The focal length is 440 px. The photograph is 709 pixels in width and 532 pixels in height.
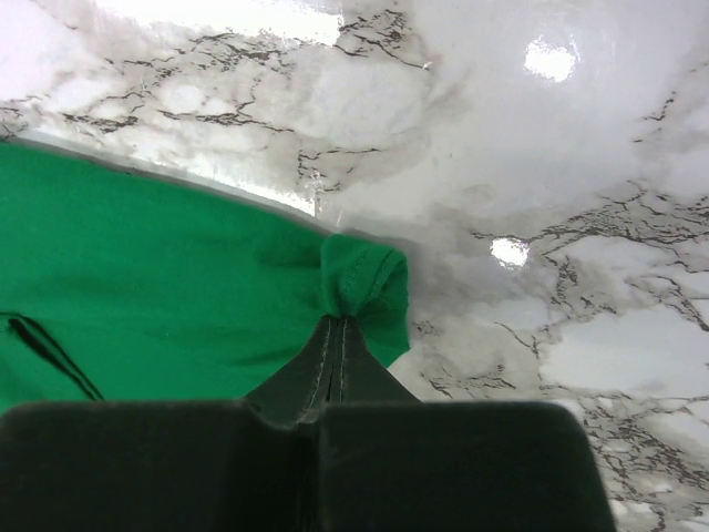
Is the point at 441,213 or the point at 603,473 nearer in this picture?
the point at 441,213

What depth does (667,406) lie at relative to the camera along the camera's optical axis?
0.157m

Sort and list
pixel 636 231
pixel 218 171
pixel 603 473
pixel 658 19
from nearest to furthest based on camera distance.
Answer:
pixel 658 19 → pixel 636 231 → pixel 218 171 → pixel 603 473

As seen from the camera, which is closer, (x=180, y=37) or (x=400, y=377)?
(x=180, y=37)

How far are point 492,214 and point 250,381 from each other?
12.2 cm

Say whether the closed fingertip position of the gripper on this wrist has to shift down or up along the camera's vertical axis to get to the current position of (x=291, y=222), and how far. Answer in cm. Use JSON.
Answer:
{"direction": "up", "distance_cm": 3.6}

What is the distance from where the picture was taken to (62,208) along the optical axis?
0.549ft

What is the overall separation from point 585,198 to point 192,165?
131 millimetres

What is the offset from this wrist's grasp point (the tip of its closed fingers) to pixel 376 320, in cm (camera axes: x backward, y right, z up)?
(-0.6, 1.3, 0.1)

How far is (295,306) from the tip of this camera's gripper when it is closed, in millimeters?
23

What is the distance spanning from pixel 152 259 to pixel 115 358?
0.203ft

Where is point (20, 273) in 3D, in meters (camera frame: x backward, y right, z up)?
(-0.184, -0.145, -0.002)

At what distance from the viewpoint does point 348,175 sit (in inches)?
5.65

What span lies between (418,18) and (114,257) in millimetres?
142

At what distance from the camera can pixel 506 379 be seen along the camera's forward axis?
16.7 centimetres

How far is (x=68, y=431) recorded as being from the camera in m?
0.033

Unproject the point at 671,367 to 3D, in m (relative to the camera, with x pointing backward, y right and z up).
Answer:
(-0.149, 0.109, -0.034)

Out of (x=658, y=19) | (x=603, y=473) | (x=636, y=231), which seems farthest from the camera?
(x=603, y=473)

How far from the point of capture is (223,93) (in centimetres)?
14.0

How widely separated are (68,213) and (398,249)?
129 millimetres

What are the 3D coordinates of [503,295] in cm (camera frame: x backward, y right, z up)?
(-15.1, 5.1, -0.9)

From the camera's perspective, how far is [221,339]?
18.0 cm

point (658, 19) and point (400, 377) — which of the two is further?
point (400, 377)

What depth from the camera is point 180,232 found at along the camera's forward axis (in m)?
0.163

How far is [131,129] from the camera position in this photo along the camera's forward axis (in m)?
0.153

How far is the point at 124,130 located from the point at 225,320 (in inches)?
3.11

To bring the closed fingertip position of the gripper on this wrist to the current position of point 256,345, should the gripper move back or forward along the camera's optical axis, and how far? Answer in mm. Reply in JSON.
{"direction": "forward", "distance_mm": 29}
